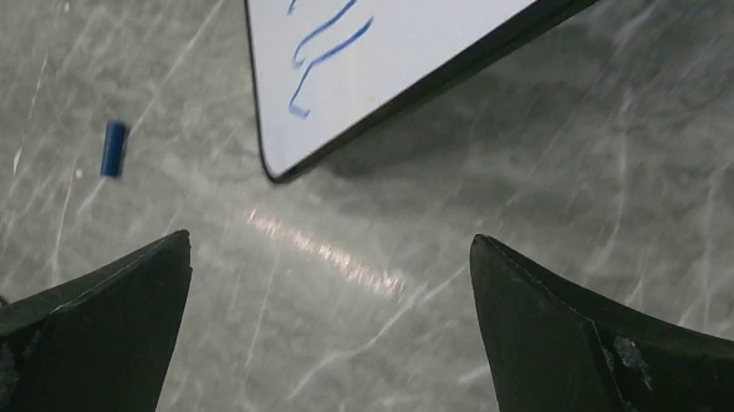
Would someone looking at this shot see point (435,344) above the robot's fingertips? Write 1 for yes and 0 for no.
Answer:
0
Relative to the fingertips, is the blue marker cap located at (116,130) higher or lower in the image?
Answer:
higher
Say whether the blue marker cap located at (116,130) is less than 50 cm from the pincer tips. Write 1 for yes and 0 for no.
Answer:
1
